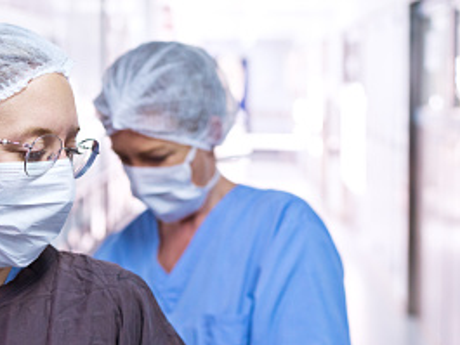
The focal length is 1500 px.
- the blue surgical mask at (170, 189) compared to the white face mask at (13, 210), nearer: white face mask
